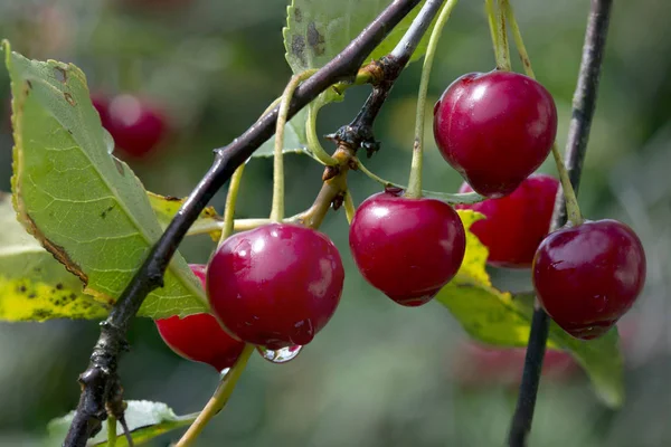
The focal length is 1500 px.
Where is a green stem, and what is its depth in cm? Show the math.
Pixel: (281, 145)
Opposite edges: (272, 220), (294, 75)
Apparent size = √((294 - 272)² + (220 - 75)²) = 147 px
Actual size ≈ 2.0 cm
Distance = focal length × actual size / apparent size = 1500 × 2.0 / 147 = 20.4 cm
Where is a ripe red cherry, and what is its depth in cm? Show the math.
Pixel: (275, 284)
Opposite edges: (208, 296), (343, 272)
Apparent size = √((343 - 208)² + (296 - 272)²) = 137 px
Actual size ≈ 1.8 cm
Distance = focal length × actual size / apparent size = 1500 × 1.8 / 137 = 19.7 cm
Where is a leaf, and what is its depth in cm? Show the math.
Pixel: (517, 320)
Opposite edges: (456, 275), (622, 387)
Apparent size = √((622 - 456)² + (387 - 275)²) = 200 px
Actual size ≈ 3.6 cm
Distance = focal length × actual size / apparent size = 1500 × 3.6 / 200 = 27.0 cm
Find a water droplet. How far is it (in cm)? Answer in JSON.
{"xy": [280, 353], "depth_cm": 23.0}
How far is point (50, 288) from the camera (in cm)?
22.6
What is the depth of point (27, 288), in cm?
22.5
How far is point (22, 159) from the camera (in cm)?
18.9
